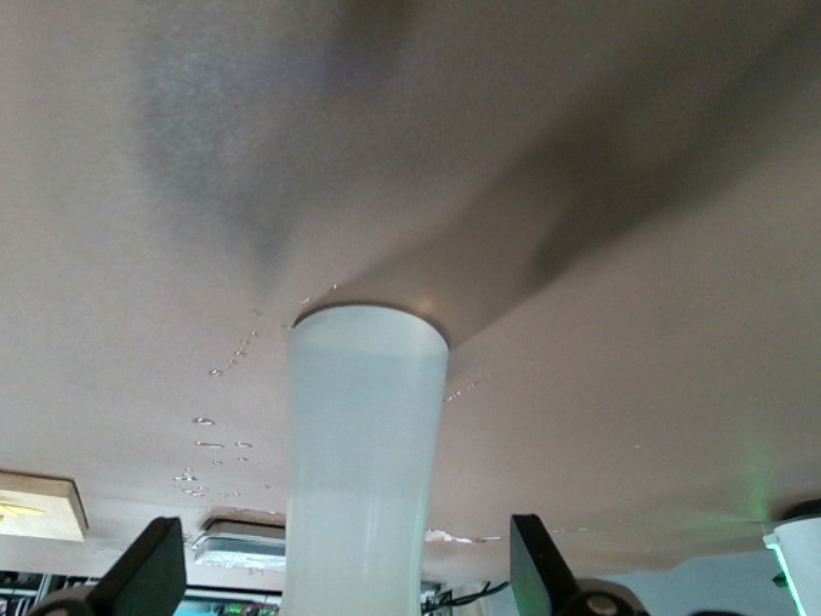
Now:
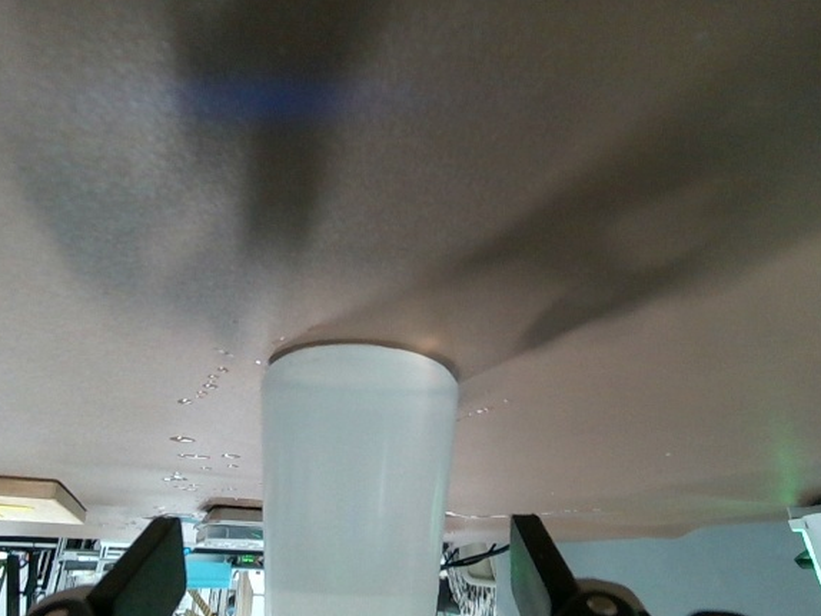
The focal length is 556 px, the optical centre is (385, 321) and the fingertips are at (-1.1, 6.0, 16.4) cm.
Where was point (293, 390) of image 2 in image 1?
[313, 355]
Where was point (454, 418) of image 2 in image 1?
[443, 391]
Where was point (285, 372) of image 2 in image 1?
[307, 335]
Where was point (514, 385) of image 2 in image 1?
[500, 355]
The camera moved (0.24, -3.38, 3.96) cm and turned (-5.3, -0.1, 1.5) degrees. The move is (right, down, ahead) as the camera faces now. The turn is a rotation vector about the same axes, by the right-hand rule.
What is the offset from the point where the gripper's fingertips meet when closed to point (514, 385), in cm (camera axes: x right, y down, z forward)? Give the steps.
Same point in image 1: (500, 355)
Lens distortion: small
Corrected for the turn = (500, 355) rotated by (5.3, 0.1, -1.5) degrees = (501, 300)
Parallax in y = 300 − 385 = -85 px
Pixels from centre = 300 − 321 = -21 px
Depth = (focal length × move down − pixels from centre × move ahead) / parallax = (556 × (-3.38) − (-21) × 3.96) / (-85) = (-1879.28 − (-83.16)) / (-85) = -1796.12 / (-85) = 21.1 cm
Right of the camera = (x − centre x) × depth / focal length = (514 − 385) × 21.1 / 556 = 4.9 cm
Down from the camera = (y − centre y) × depth / focal length = (385 − 321) × 21.1 / 556 = 2.4 cm
Offset = (right, down, depth) − fingertips = (4.9, 2.4, 21.1) − (-1.1, 6.0, 16.4) = (6.0, -3.6, 4.7) cm
Between the fingers? no
